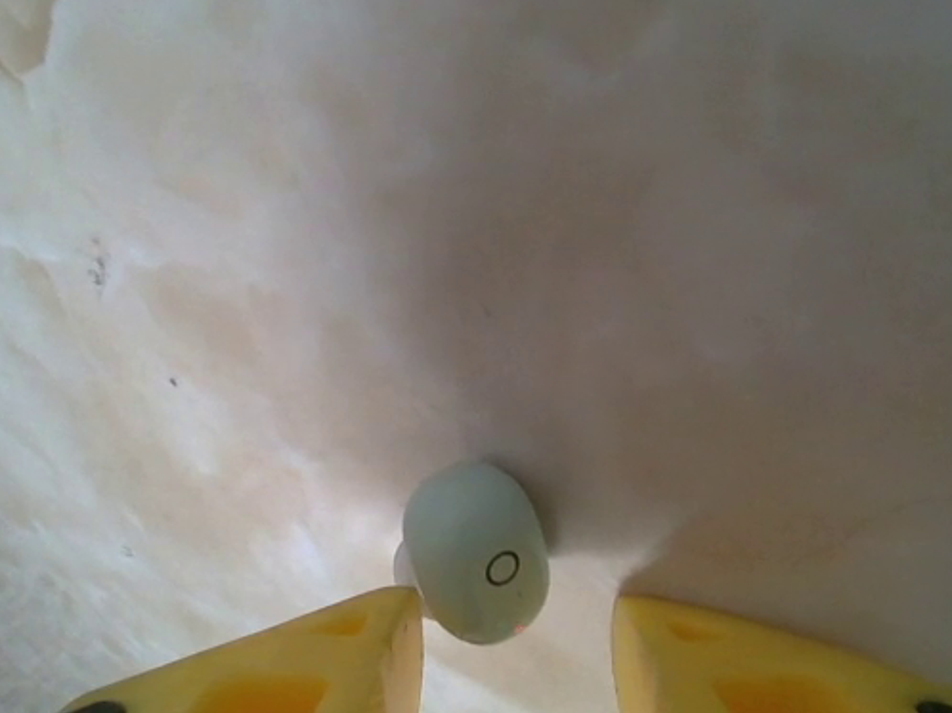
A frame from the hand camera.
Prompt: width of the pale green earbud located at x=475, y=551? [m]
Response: around 0.021 m

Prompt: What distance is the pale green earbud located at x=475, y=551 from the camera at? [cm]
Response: around 8.3 cm

